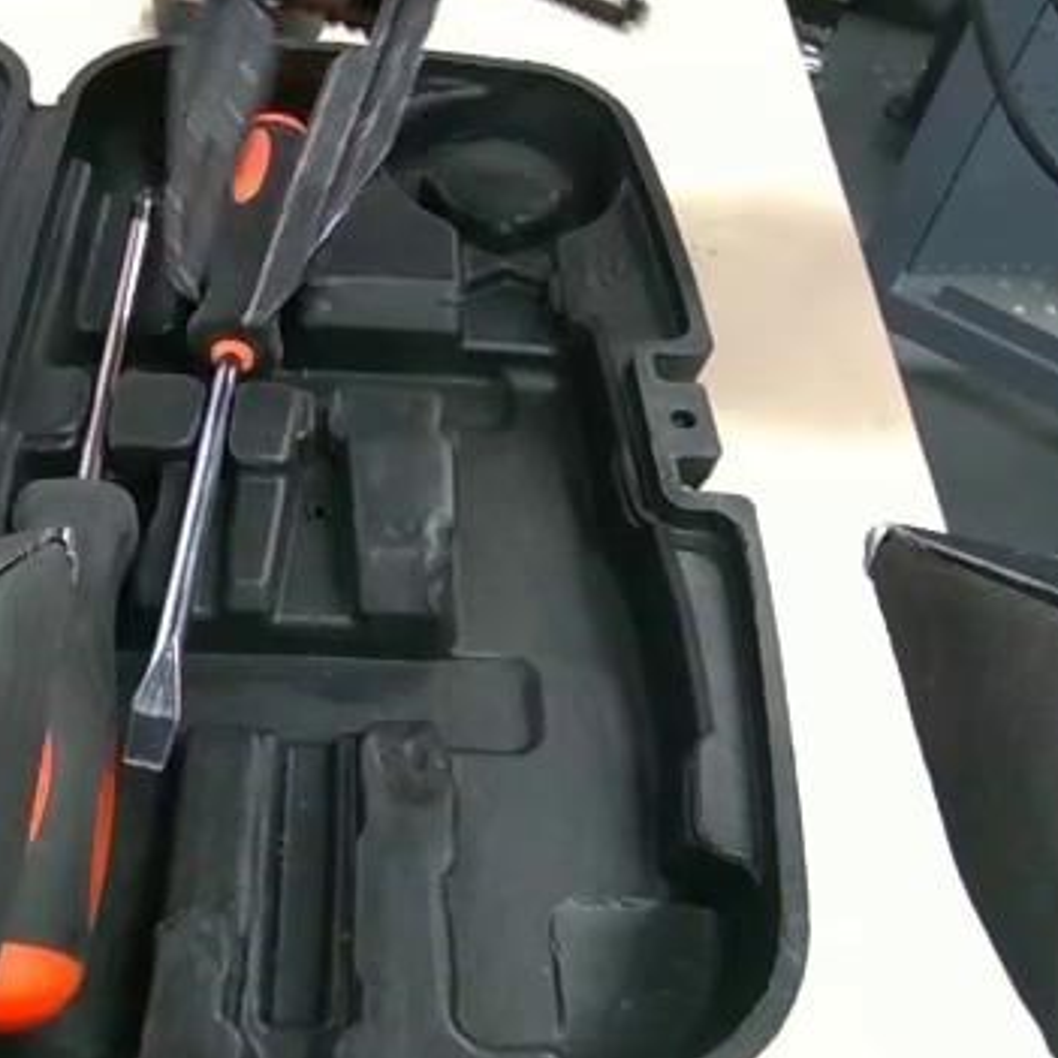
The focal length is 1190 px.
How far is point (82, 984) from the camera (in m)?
0.17
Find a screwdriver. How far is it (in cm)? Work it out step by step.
Location: (236, 351)
Edges: (141, 767), (285, 117)
Size in pixels = sqrt((285 - 141)**2 + (767 - 117)**2) = 666 px
Real size ~ 12.2 cm
Depth = focal length * real size / size in pixels = 1190 * 12.2 / 666 = 21.8 cm
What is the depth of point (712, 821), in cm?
18.3
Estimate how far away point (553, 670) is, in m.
0.21
